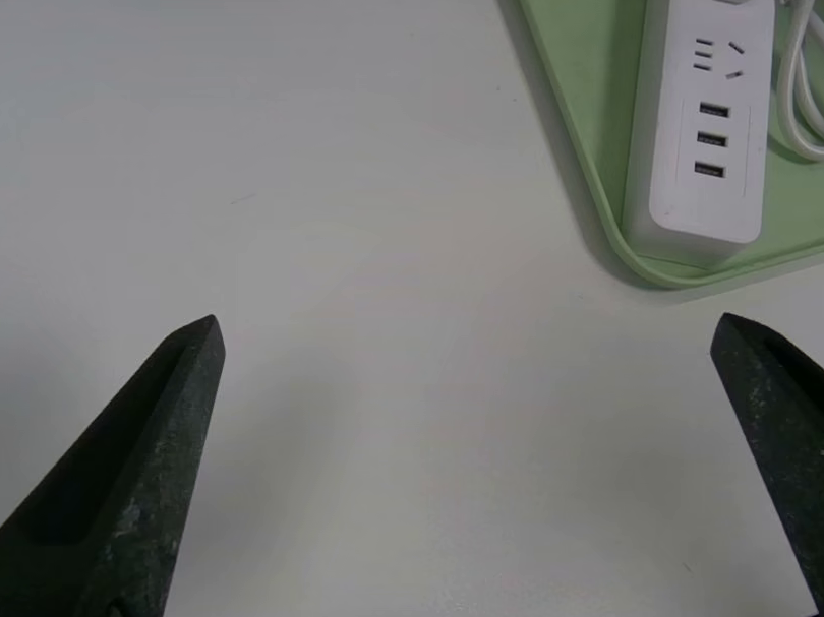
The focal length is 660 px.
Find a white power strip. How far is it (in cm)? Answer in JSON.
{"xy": [693, 199], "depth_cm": 26.6}
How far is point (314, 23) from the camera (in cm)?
31.0
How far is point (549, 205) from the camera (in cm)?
29.8
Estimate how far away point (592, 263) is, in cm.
29.4
